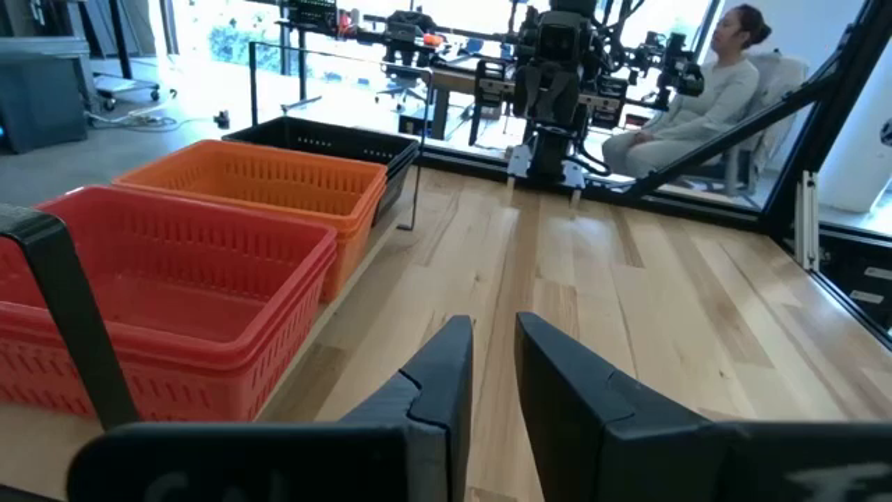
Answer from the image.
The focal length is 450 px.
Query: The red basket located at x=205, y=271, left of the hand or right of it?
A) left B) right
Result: A
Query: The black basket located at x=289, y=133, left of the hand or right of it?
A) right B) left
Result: B
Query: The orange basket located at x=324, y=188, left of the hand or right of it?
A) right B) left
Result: B
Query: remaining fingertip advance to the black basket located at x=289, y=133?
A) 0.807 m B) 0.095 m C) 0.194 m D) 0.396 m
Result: D
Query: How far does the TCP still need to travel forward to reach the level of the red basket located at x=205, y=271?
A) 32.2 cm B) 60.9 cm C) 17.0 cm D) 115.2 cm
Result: C
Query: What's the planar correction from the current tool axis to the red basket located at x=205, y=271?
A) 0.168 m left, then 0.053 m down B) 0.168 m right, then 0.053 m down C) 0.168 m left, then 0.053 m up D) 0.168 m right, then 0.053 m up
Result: A
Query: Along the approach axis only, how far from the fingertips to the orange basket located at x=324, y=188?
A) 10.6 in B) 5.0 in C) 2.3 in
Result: A
